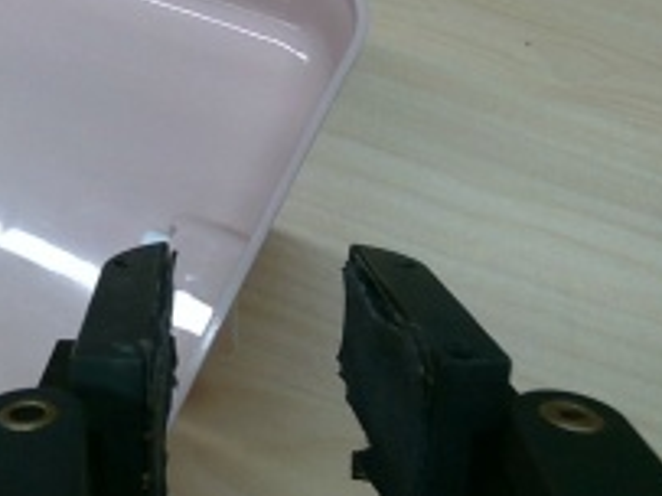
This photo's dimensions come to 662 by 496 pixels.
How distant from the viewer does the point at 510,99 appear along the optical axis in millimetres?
278

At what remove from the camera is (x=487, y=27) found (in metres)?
0.29

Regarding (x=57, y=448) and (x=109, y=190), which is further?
(x=109, y=190)

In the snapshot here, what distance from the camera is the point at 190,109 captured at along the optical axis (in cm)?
17.4

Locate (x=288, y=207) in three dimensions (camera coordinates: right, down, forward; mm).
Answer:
(-16, -15, 258)

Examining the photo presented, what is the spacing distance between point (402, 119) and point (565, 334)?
0.308ft

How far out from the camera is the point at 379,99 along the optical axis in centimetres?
27.4

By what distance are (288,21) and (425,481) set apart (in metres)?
0.13

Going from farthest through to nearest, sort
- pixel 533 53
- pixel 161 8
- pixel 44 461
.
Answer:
pixel 533 53 → pixel 161 8 → pixel 44 461

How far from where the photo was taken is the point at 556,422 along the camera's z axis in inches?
2.89

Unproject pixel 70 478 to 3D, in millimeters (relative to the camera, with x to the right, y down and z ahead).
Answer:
(-22, 20, 57)

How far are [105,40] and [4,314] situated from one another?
0.258 feet

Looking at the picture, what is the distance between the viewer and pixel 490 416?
76 millimetres

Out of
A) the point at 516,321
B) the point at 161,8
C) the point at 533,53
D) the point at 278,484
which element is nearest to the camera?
the point at 161,8

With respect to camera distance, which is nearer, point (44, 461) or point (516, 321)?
point (44, 461)

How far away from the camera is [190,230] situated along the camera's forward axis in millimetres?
153

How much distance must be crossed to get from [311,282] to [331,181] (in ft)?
0.13

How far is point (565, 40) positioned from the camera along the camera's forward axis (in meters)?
0.29

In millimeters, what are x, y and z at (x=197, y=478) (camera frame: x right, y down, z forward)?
(-44, 75, 227)

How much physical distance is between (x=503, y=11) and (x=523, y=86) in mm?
33

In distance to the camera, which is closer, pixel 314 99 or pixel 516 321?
pixel 314 99

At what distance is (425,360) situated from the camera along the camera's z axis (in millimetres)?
77

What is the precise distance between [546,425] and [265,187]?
0.10 metres
